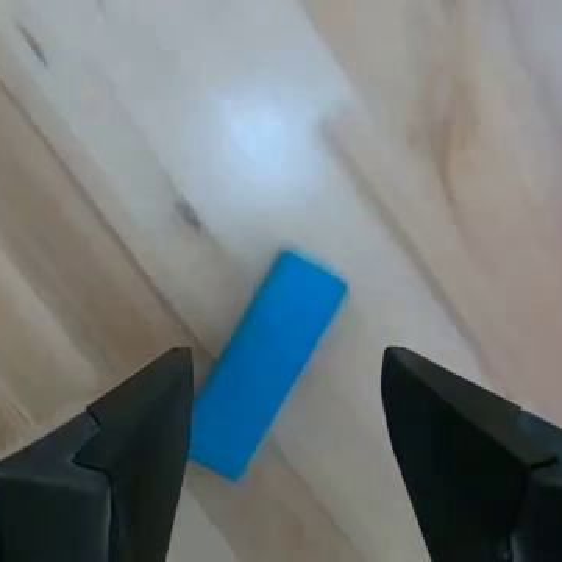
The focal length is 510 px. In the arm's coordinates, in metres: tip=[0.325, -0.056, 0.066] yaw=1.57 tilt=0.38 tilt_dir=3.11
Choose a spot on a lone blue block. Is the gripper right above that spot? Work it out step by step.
Lone blue block: pixel (267, 362)
Where the gripper would land: (273, 343)
Gap right in the image ≈ -0.002 m
Gap up in the image ≈ -0.006 m
Image right, in the arm's axes = (cos(yaw), sin(yaw)) = (cos(1.57), sin(1.57)) = (0.001, 1.000)
Image up, in the arm's axes = (-sin(yaw), cos(yaw)) = (-1.000, 0.001)
Move = gap right × image right + gap up × image up = -0.002 × (0.001, 1.000) + (-0.006) × (-1.000, 0.001) = (0.006, -0.002) m
Goal = tip + move = (0.325, -0.056) + (0.006, -0.002) = (0.331, -0.058) m
Length of the move = √(0.006² + (-0.002)²) = 0.006 m
Lined up (within 0.02 m)? 0.006 < 0.02, so yes
